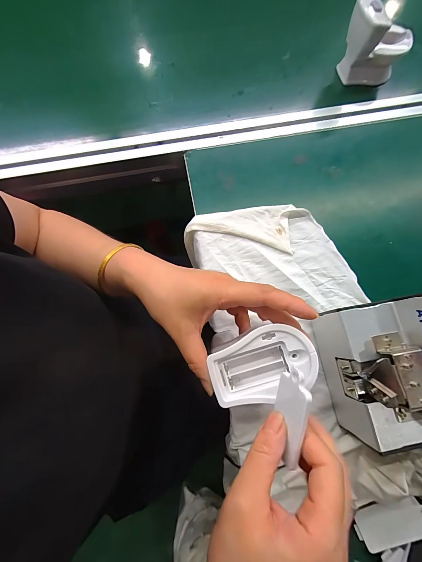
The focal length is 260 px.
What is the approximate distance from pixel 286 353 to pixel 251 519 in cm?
11.0

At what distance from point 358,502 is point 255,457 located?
6.68 inches

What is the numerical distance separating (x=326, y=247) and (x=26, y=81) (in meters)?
0.948

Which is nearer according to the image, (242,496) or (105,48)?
(242,496)

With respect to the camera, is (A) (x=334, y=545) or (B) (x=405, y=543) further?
(B) (x=405, y=543)

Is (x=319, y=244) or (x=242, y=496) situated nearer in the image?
(x=242, y=496)

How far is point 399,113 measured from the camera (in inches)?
15.27

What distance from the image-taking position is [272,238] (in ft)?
1.126

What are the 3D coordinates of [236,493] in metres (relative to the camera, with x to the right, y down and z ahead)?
(0.017, 0.134, 0.170)

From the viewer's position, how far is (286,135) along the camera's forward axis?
38.5 centimetres

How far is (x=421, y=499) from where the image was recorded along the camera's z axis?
0.269m

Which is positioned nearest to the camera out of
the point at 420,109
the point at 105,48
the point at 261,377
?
the point at 261,377

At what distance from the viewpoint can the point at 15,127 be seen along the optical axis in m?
0.800

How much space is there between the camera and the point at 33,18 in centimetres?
64.5

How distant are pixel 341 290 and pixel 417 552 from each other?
0.859ft

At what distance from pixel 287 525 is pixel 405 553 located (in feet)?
0.691

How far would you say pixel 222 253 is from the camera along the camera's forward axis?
346mm

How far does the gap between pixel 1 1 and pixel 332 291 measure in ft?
3.265

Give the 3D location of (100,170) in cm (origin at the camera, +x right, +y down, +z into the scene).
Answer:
(-16.4, -16.8, 38.5)

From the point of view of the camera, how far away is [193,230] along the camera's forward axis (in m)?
0.356

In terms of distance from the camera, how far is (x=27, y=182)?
1.263 feet

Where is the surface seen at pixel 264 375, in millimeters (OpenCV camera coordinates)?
(48, 83, 231)

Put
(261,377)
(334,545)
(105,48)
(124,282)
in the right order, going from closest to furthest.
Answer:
(334,545), (261,377), (124,282), (105,48)
